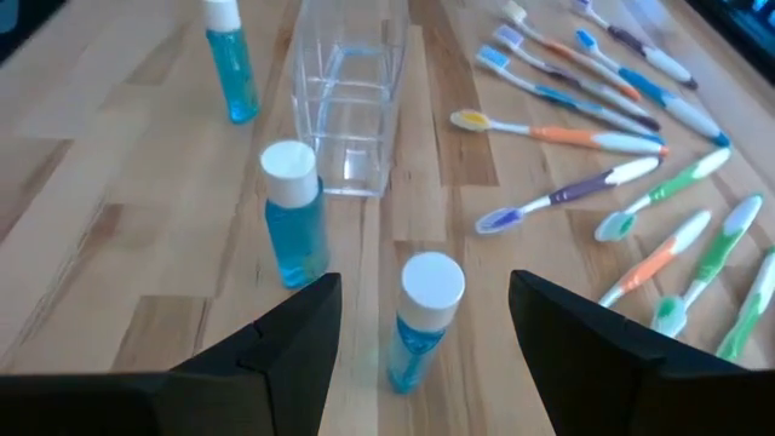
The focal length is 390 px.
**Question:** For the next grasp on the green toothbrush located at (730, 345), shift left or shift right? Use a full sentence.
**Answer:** In the photo, the green toothbrush located at (730, 345) is found to the right of the gripper.

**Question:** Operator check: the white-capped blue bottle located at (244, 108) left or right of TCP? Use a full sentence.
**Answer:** Horizontally, the white-capped blue bottle located at (244, 108) is offset from the gripper to the left.

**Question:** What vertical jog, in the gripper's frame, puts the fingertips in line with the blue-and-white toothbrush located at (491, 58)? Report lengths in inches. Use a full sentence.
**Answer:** The gripper's vertical error to the blue-and-white toothbrush located at (491, 58), expressed in its own frame, is 2.6 inches up.

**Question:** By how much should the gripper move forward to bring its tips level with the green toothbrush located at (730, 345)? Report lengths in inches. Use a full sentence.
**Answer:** The remaining forward travel before the fingers are even with the green toothbrush located at (730, 345) is 3.3 inches.

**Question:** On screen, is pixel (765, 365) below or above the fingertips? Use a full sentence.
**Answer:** Pixel (765, 365) appears below the fingertips in the camera image.

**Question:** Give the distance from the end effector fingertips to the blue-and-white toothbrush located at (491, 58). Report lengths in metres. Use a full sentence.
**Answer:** The Euclidean distance from the gripper fingertips to the blue-and-white toothbrush located at (491, 58) is 0.322 metres.

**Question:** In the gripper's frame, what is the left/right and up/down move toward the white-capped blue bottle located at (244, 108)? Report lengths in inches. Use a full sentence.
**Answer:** To center the white-capped blue bottle located at (244, 108) on the tool axis, the gripper moves 5.0 inches left and 1.2 inches up.

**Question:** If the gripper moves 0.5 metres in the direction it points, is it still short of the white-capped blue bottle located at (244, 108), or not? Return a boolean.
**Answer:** false

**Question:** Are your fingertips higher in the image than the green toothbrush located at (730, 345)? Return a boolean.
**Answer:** True.

